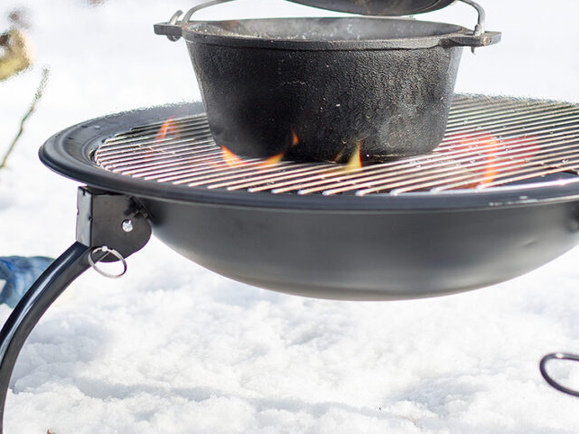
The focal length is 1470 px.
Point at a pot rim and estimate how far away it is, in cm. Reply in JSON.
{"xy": [323, 43], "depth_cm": 125.3}
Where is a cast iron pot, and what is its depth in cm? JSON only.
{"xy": [325, 82], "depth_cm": 127.2}
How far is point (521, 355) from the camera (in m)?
1.46
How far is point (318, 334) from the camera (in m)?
1.53
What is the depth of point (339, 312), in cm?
157.5
